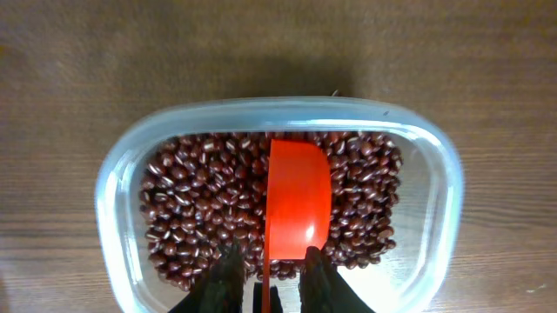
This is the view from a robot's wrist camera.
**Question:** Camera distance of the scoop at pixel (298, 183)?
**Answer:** 5in

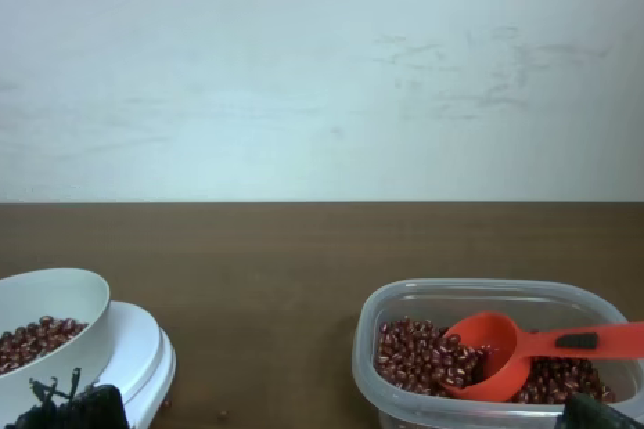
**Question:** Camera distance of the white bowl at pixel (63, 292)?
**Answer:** 13in

